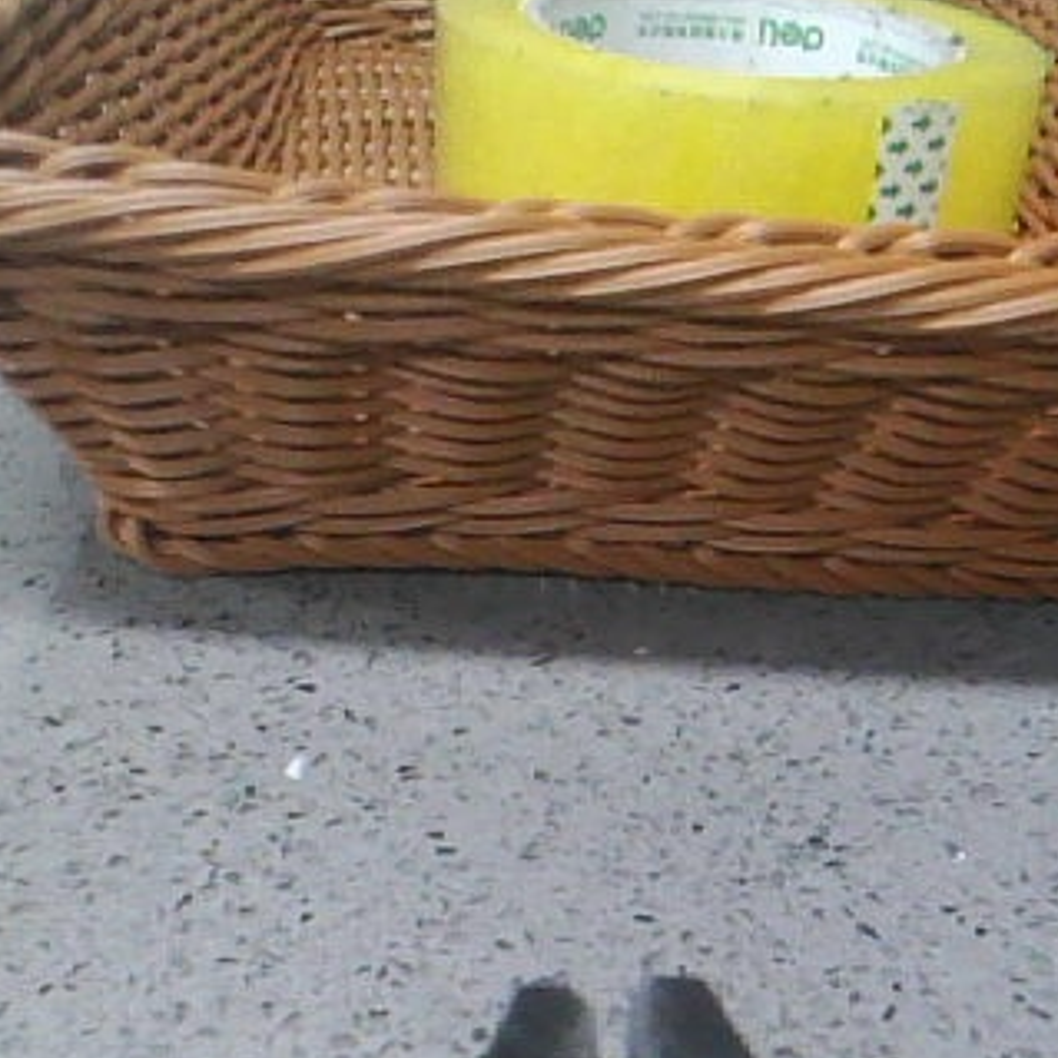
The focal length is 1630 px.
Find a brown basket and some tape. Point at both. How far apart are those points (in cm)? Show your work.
Brown basket: pixel (300, 356), depth ≈ 20.9 cm
Tape: pixel (810, 101), depth ≈ 25.4 cm
Offset across the image ≈ 8.6 cm
Depth offset = 25.4 - 20.9 = 4.5 cm
Straight-line distance = √(offset across the image² + depth offset²) = √(8.6² + 4.5²) = 9.7 cm
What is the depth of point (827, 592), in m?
0.257
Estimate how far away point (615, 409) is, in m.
0.218
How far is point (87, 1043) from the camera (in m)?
0.173
